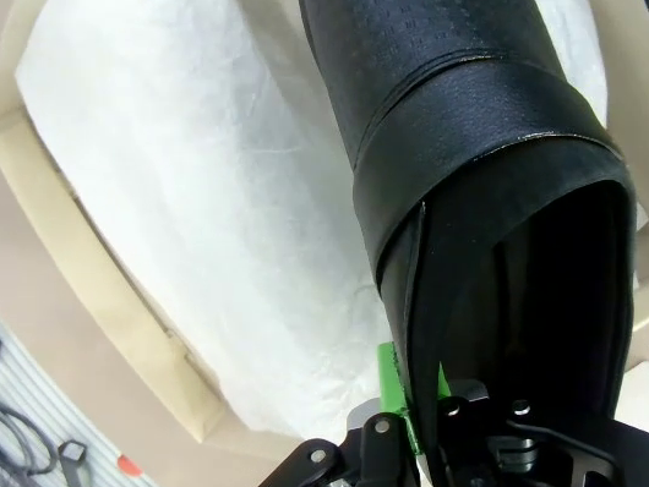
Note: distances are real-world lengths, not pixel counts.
The point at 260,225 is how far from the point at 344,25? A rough figure will do. Reply in plain English. Best guess: 5 inches.
Tell me how far into the scene the point at 284,474 sits, measured from the camera. A rough figure will do. Reply in plain English. Looks like 4 inches.
How far away does the point at 225,202 sit from the point where this was shot? A rough figure will do. Reply in plain English. Its depth is about 9 inches.
How far away does the point at 344,25 sit from the point where this was shot? A rough figure will do. Reply in plain English. 5 inches.
